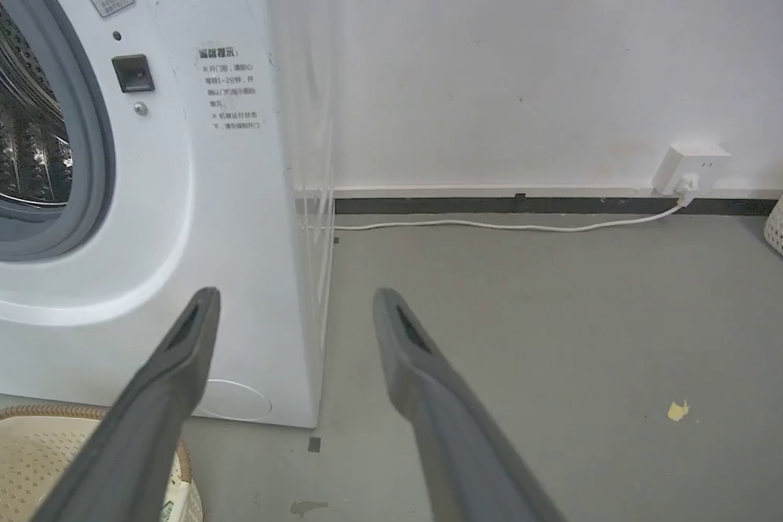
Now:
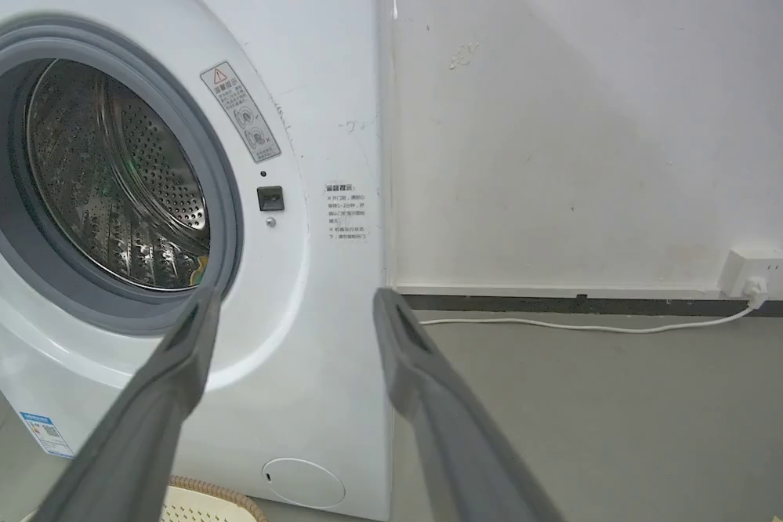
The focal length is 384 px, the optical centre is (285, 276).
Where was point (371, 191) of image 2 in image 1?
[261, 58]
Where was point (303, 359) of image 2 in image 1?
[208, 280]
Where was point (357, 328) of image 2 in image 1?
[263, 243]
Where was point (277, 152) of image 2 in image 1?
[130, 2]
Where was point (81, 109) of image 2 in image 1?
out of view
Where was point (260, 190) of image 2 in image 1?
[117, 61]
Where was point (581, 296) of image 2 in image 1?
[520, 195]
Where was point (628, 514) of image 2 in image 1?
[541, 406]
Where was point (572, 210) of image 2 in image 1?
[520, 101]
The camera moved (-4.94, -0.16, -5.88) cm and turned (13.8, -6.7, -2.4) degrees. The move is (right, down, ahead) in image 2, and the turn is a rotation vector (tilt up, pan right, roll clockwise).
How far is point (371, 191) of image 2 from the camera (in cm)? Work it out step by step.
In image 1: (261, 58)
Lens distortion: small
Without the rotation = (261, 58) rotated by (-13.8, 6.7, 2.4) degrees = (313, 168)
Disparity in x = 313 − 371 = -58 px
Pixels from centre = 313 − 285 = 28 px
Depth = (focal length × move right − pixels from centre × move ahead) ÷ disparity = (384 × (-4.94) − 28 × (-5.88)) ÷ (-58) = (-1896.96 − (-164.64)) ÷ (-58) = -1732.32 ÷ (-58) = 29.9 cm
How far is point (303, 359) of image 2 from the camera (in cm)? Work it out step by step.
In image 1: (208, 280)
Lens distortion: small
Without the rotation = (208, 280) rotated by (-13.8, 6.7, 2.4) degrees = (250, 371)
Disparity in x = 250 − 303 = -53 px
Pixels from centre = 250 − 285 = -35 px
Depth = (focal length × move right − pixels from centre × move ahead) ÷ disparity = (384 × (-4.94) − (-35) × (-5.88)) ÷ (-53) = (-1896.96 − 205.8) ÷ (-53) = -2102.76 ÷ (-53) = 39.7 cm
